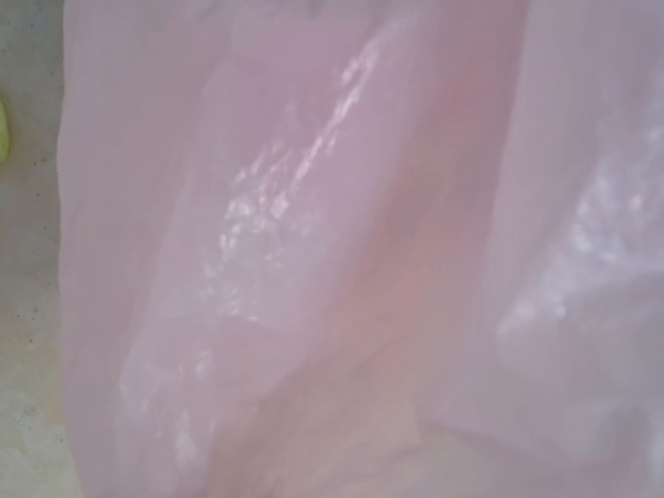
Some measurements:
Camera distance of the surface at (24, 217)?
22.8 cm.
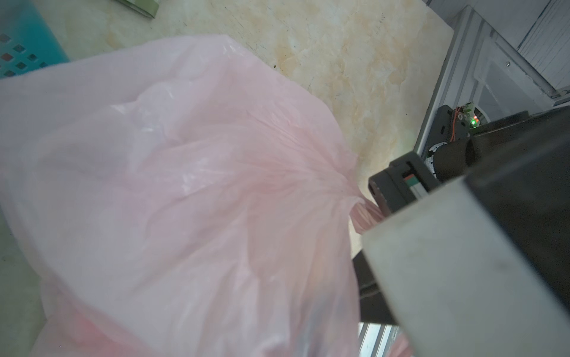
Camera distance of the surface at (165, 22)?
24.0 cm.
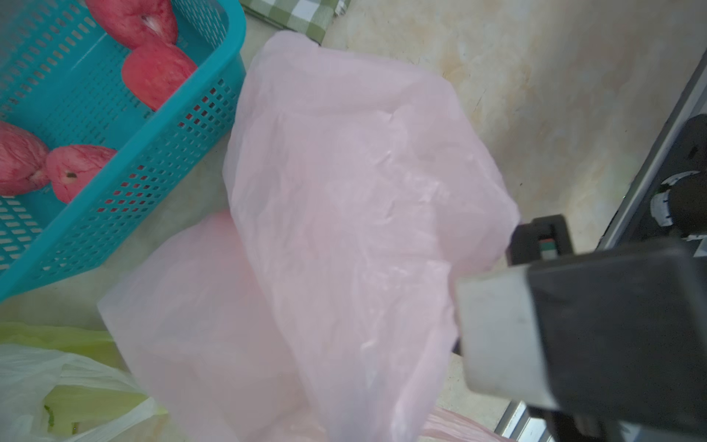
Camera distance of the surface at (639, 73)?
29.7 cm.
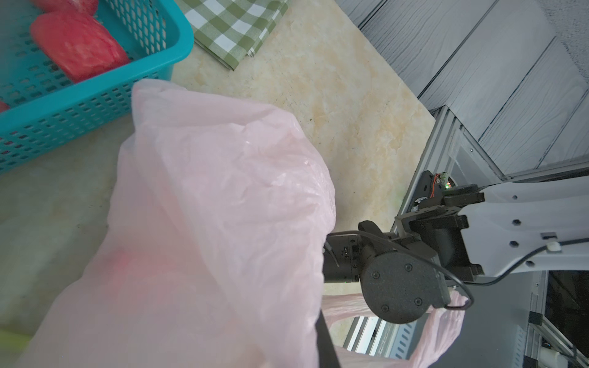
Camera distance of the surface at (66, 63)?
20.4 cm.
